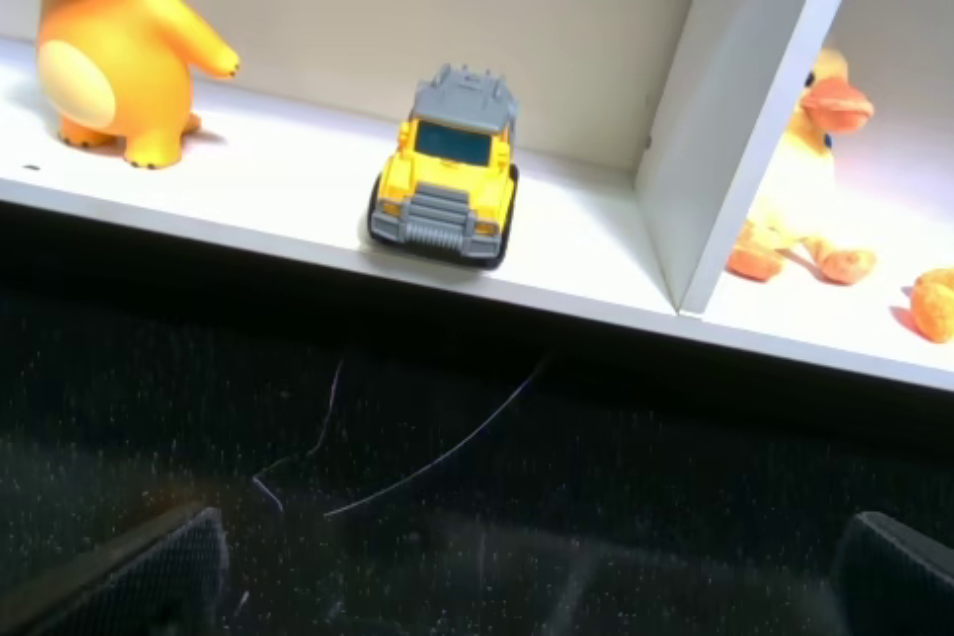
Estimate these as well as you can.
1. If the image were spun a whole turn in its own plane, would the yellow duck plush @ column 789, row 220 lie to the right or left of the yellow toy truck?
Right.
2. Which way should the yellow duck plush slide to reach the farther side edge of the photo, left or right?
Left.
